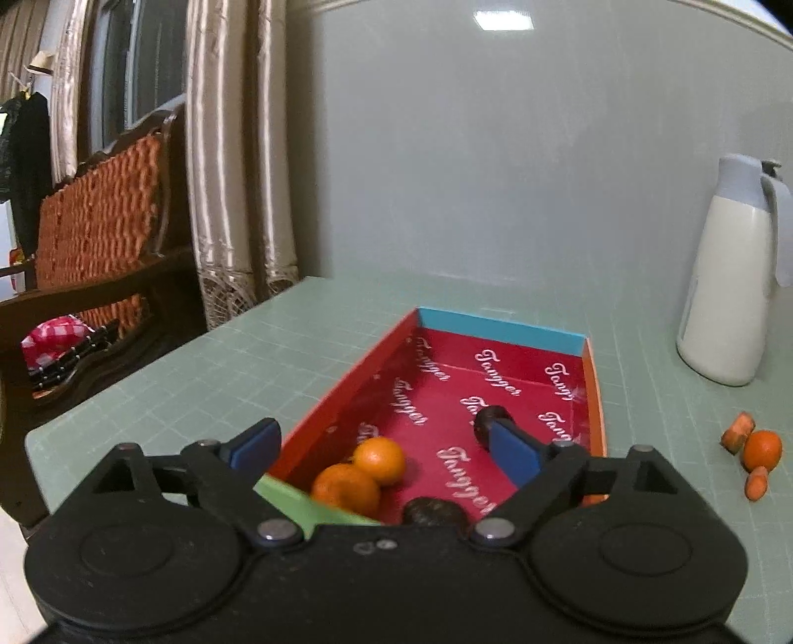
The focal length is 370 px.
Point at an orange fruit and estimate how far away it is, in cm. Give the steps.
Location: (381, 457)
Edges: (360, 443), (403, 474)
Apparent size = √((403 - 360)² + (474 - 443)²) = 53 px
Actual size ≈ 3.3 cm
Depth = focal length × actual size / apparent size = 370 × 3.3 / 53 = 23.0 cm
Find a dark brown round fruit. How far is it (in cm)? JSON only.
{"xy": [425, 510], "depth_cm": 18.3}
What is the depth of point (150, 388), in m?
0.32
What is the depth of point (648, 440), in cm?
24.8
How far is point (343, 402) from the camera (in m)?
0.24
